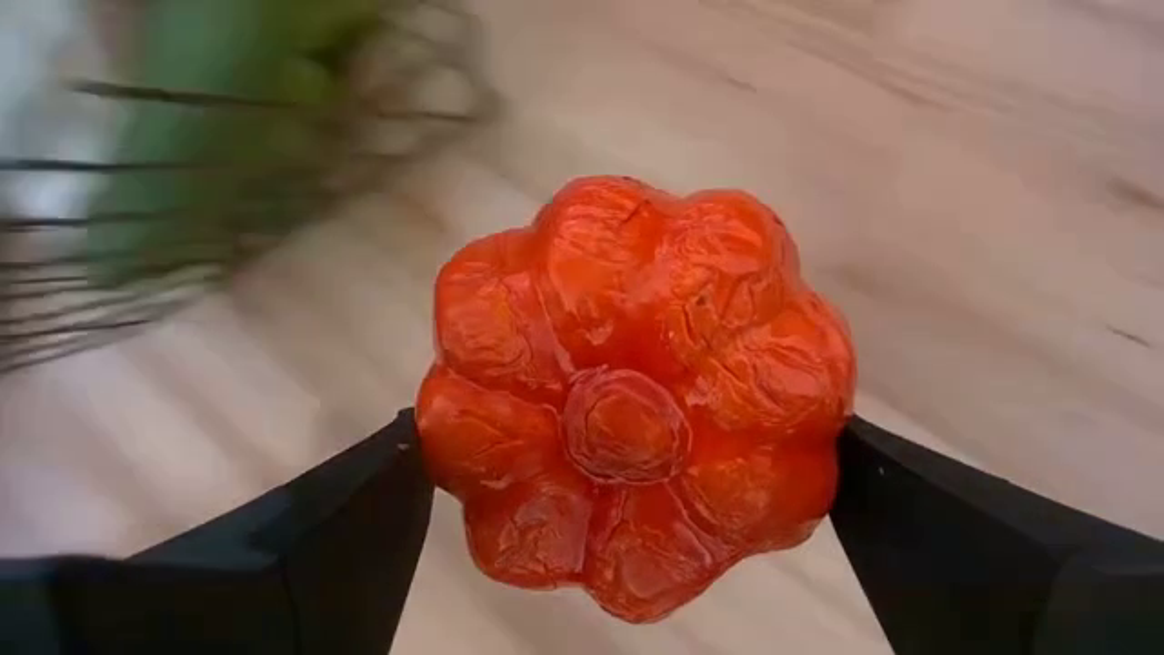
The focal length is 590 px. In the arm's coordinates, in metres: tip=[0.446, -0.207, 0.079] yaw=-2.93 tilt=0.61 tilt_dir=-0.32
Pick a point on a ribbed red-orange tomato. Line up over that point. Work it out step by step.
Ribbed red-orange tomato: pixel (632, 395)
Spot straight below the gripper: (635, 432)
Gap right in the picture ≈ 0.010 m
Gap up in the picture ≈ 0.011 m
Picture right, in the arm's axes = (cos(yaw), sin(yaw)) = (cos(-2.93), sin(-2.93)) = (-0.978, -0.210)
Picture up, in the arm's axes = (-sin(yaw), cos(yaw)) = (0.210, -0.978)
Move = gap right * picture right + gap up * picture up = 0.010 * (-0.978, -0.210) + 0.011 * (0.210, -0.978) = (-0.007, -0.013) m
Target = tip + move = (0.446, -0.207) + (-0.007, -0.013) = (0.439, -0.220) m
Length of the move = sqrt((-0.007)^2 + (-0.013)^2) = 0.015 m
Already lined up (within 0.02 m)? 0.015 < 0.02, so yes
